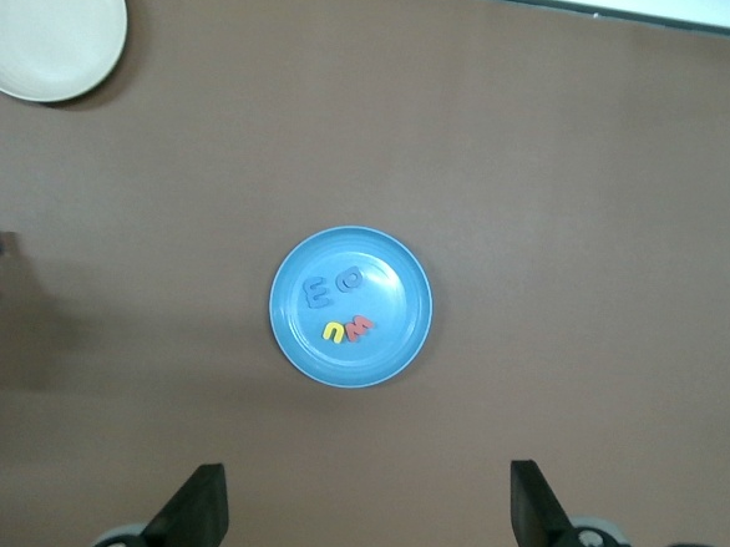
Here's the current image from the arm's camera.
claw tip to the blue plate near <350, 303> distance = 0.446 m
